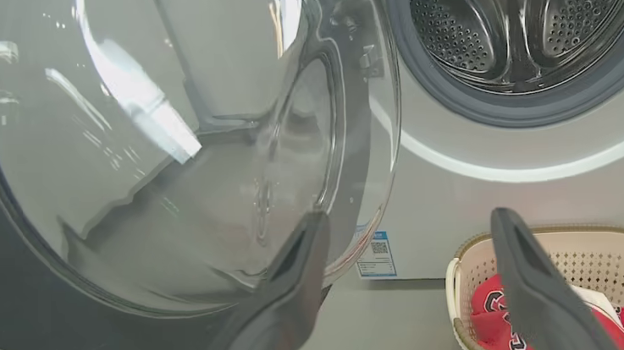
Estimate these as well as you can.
- From the camera, how far is point column 206, row 123? I need it in cm. Just the number.
= 23.6
- From the camera, how far is point column 47, row 142? I need it in cm. Just the number.
= 20.1
- From the camera, how far is point column 463, row 127? I need it in cm. Just the number.
= 50.5
- From the camera, how far is point column 431, row 199? I need it in cm. Just the number.
= 56.1
